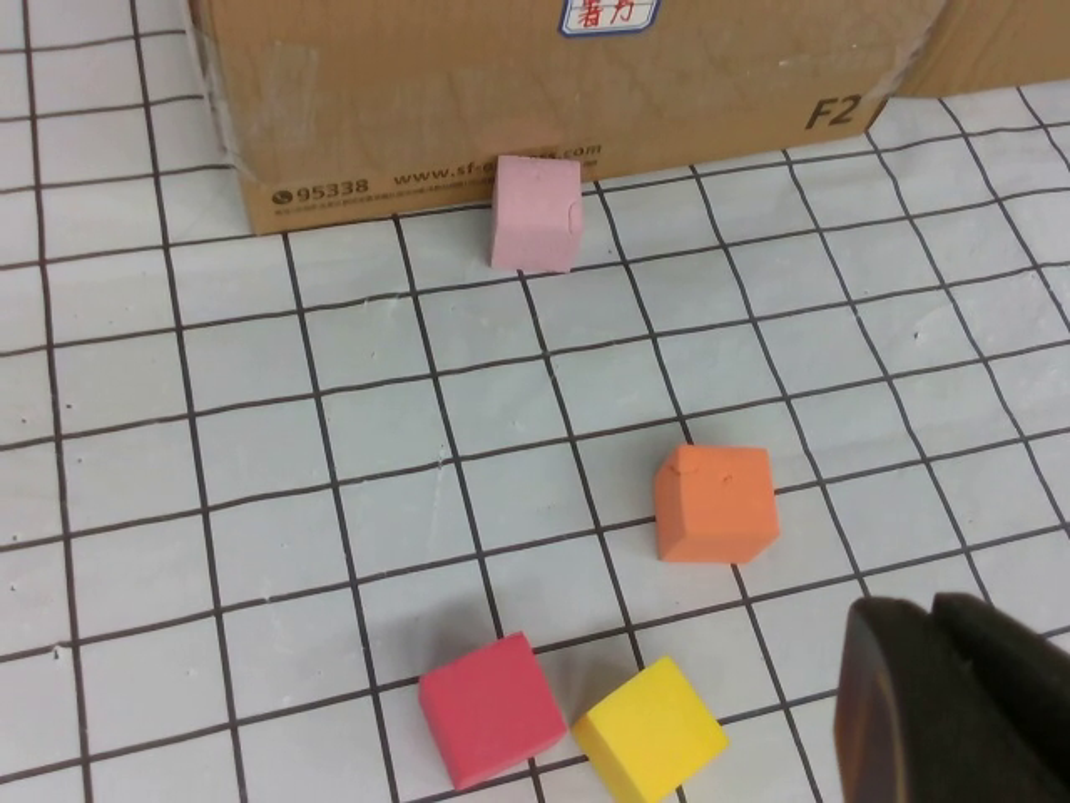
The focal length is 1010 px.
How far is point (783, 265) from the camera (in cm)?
46.6
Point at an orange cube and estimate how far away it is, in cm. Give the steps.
Pixel: (718, 502)
Edge pixels: (654, 504), (776, 504)
Span in pixels = 776 − 654 = 122 px
Actual span ≈ 4.8 cm
Depth = focal length × actual span / span in pixels = 1010 × 4.8 / 122 = 39.7 cm
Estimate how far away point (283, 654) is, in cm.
36.3
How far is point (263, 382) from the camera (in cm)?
41.0
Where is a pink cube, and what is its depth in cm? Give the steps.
Pixel: (537, 209)
Edge pixels: (535, 273), (539, 158)
Span in pixels = √((539 − 535)² + (273 − 158)²) = 115 px
Actual span ≈ 5.0 cm
Depth = focal length × actual span / span in pixels = 1010 × 5.0 / 115 = 43.9 cm
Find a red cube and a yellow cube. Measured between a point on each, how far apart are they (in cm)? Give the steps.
Red cube: at (492, 706), depth ≈ 33.1 cm
Yellow cube: at (651, 731), depth ≈ 33.8 cm
Gap in the image plane ≈ 5.4 cm
Depth gap = 33.8 − 33.1 = 0.7 cm
Straight-line distance = √(gap in the image plane² + depth gap²) = √(5.4² + 0.7²) = 5.4 cm
